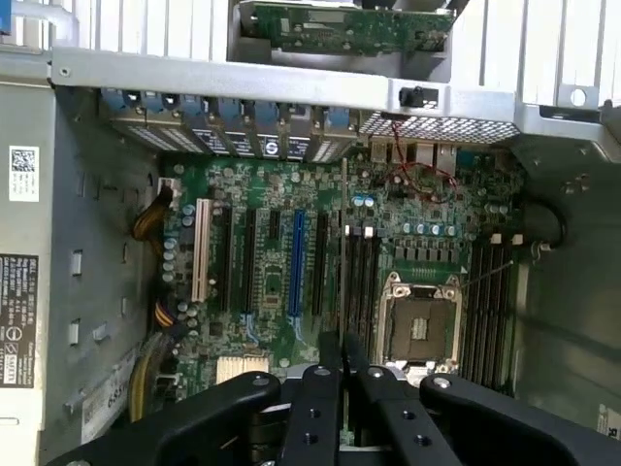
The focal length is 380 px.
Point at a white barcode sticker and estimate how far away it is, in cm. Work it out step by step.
Location: (22, 174)
Opposite edges: (24, 146), (24, 201)
Apparent span = 201 - 146 = 55 px
Actual span ≈ 2.6 cm
Depth = focal length * actual span / apparent span = 380 * 2.6 / 55 = 18.0 cm
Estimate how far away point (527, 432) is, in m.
0.083
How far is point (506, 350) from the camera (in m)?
0.364
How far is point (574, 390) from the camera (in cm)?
29.5
